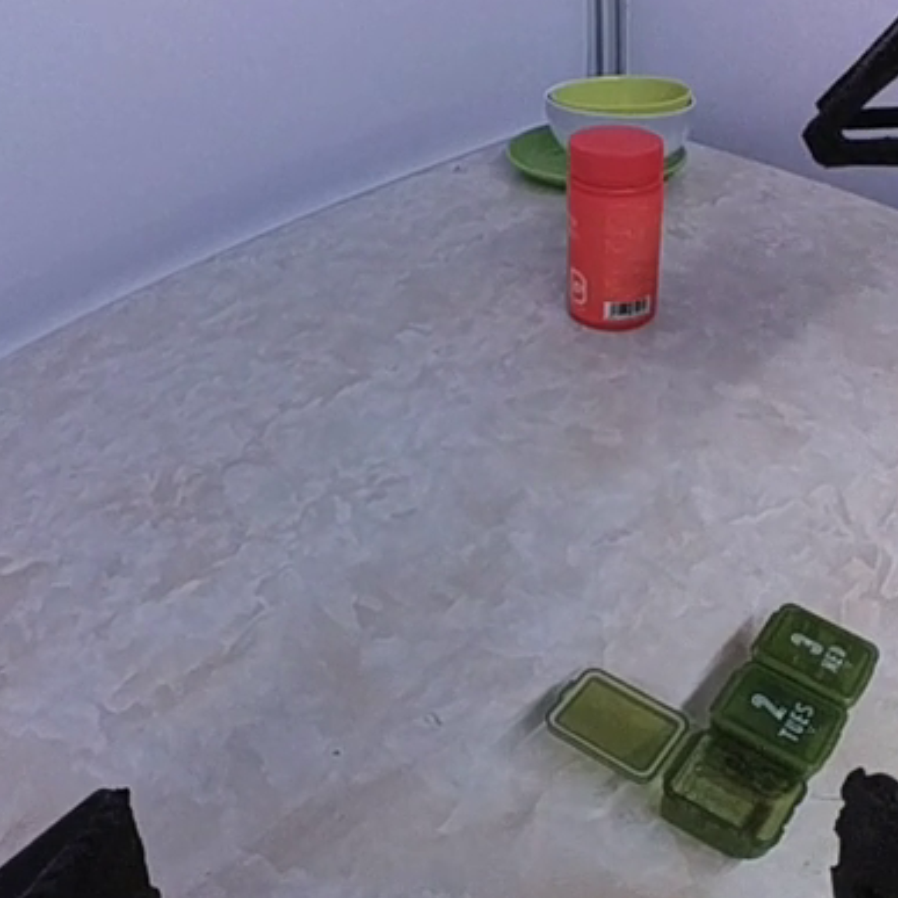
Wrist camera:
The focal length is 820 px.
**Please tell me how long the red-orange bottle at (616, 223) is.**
I make the red-orange bottle at (616, 223) about 4.5 inches.

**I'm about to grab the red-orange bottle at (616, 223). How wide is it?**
My estimate is 2.0 inches.

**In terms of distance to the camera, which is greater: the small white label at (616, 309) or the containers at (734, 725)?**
The more distant is the small white label.

